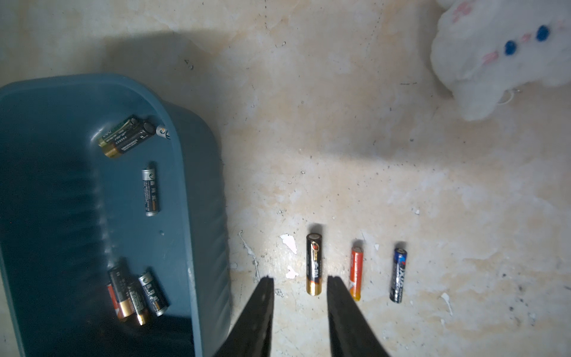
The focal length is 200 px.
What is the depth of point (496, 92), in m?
0.123
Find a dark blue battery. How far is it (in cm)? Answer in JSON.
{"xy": [398, 275], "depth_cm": 16.6}
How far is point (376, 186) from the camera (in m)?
0.169
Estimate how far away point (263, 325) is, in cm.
7.6
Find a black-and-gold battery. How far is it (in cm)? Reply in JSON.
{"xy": [314, 264], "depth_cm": 17.1}
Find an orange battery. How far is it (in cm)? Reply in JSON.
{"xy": [355, 274], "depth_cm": 17.1}
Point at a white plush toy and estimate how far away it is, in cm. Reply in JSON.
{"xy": [494, 52], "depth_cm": 11.4}
